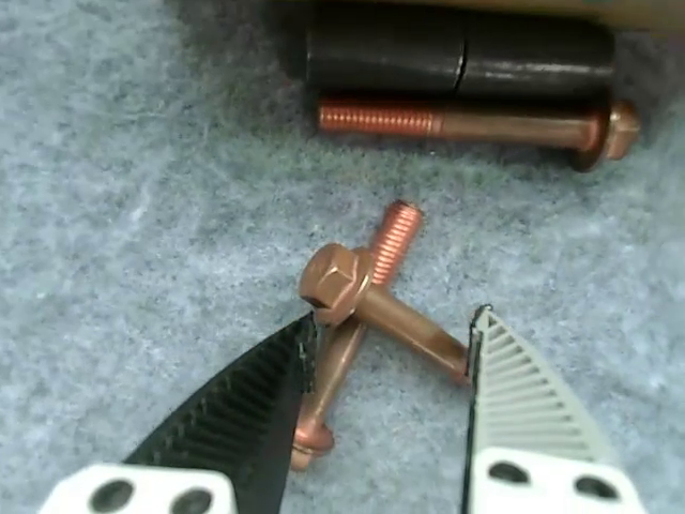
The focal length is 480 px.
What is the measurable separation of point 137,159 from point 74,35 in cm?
3.1

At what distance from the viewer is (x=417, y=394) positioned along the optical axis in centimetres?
13.9

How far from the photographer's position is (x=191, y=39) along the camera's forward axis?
0.116 m

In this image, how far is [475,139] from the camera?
4.69 inches

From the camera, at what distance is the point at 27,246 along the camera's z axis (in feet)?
0.405

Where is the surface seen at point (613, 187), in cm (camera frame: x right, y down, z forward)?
(7.3, -1.9, 13.1)

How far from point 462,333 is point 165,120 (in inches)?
3.81

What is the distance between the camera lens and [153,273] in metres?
0.127

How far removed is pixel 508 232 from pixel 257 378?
7.7cm

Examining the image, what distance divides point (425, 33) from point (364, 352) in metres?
0.082

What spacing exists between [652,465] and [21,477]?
0.187 metres

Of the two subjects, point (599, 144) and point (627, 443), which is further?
point (627, 443)

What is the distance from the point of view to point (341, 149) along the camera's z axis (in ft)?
0.406

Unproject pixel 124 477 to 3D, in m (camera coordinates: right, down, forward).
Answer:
(-0.033, 0.033, 0.073)

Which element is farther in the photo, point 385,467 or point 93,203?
point 385,467

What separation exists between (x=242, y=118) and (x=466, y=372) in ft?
0.284

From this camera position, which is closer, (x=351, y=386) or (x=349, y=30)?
(x=349, y=30)

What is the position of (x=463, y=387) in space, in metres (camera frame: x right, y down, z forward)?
(0.035, 0.037, 0.139)

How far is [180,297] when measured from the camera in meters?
0.129

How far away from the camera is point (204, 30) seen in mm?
116

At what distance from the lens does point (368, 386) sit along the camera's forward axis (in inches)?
5.41
